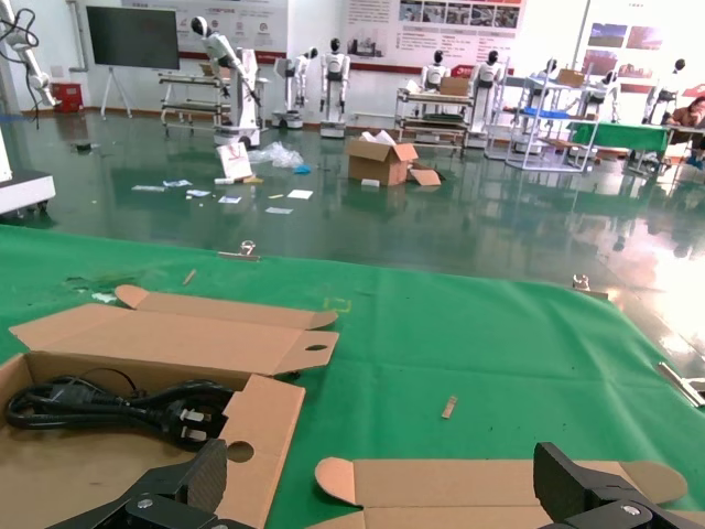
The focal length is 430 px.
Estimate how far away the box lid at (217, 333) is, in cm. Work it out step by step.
Actual span ≈ 32.1 cm
Endpoints: (49, 315), (334, 346)
Span in the image = √((334 - 49)² + (346 - 315)²) = 287 px
Depth = focal length × actual span / span in the image = 430 × 32.1 / 287 = 48.1 cm
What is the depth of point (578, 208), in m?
3.73
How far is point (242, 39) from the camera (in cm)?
564.8
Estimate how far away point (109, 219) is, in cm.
291.5
